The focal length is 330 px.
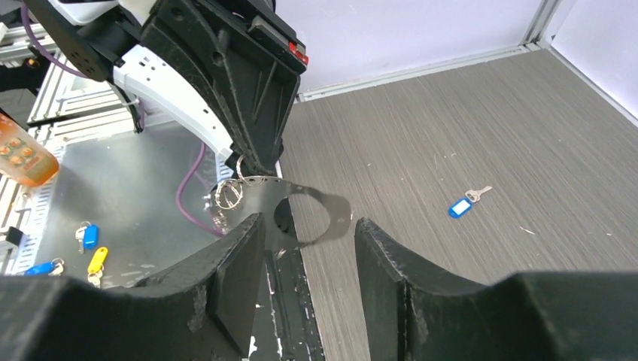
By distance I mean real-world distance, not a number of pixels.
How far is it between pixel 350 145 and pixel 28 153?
624 millimetres

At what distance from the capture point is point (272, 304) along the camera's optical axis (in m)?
0.499

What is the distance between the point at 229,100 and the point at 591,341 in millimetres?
214

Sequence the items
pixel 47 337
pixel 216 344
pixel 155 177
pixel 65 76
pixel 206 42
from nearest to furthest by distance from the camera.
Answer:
pixel 47 337 < pixel 216 344 < pixel 206 42 < pixel 155 177 < pixel 65 76

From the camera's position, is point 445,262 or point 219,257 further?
point 445,262

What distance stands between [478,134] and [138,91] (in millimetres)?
616

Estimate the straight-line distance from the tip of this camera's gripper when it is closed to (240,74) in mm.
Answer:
127

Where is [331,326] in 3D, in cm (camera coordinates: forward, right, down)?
(47.6, 2.4, 20.8)

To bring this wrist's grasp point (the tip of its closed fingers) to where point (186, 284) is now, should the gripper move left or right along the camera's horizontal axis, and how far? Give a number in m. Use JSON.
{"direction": "left", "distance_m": 0.026}

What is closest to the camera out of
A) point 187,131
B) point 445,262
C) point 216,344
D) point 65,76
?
point 216,344

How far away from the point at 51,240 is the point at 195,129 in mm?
376

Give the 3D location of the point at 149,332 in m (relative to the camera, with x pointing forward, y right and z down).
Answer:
(0.053, -0.027, 0.024)

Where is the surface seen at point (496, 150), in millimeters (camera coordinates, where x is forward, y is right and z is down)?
(632, 355, -66)

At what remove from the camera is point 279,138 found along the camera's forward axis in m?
0.236

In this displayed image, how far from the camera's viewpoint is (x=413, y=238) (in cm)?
54.3

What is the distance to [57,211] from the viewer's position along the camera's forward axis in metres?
0.630

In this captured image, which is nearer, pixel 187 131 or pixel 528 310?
pixel 528 310

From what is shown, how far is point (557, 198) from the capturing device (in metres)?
0.564

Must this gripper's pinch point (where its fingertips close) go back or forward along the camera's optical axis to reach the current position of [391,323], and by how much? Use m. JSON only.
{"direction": "back", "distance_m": 0.070}

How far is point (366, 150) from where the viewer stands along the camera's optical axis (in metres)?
0.656

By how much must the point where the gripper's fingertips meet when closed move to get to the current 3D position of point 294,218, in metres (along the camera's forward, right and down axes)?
(0.433, -0.034, 0.043)

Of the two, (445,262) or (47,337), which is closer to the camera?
(47,337)

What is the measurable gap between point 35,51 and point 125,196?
68.9cm

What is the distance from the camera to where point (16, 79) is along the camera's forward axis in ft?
3.481

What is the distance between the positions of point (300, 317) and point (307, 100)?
0.478 meters

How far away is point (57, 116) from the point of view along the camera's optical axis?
79.4 centimetres

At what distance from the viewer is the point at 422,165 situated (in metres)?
0.626
